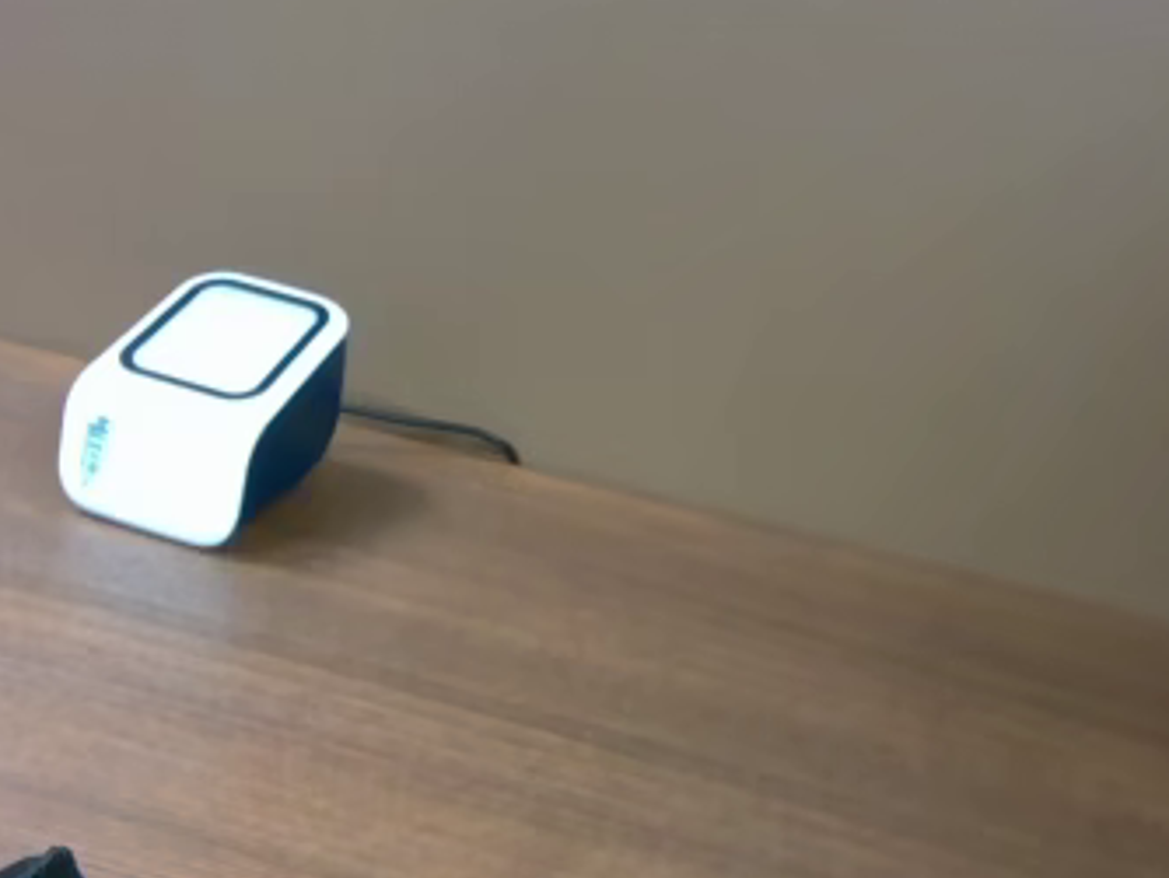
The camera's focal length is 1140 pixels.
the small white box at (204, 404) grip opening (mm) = 111
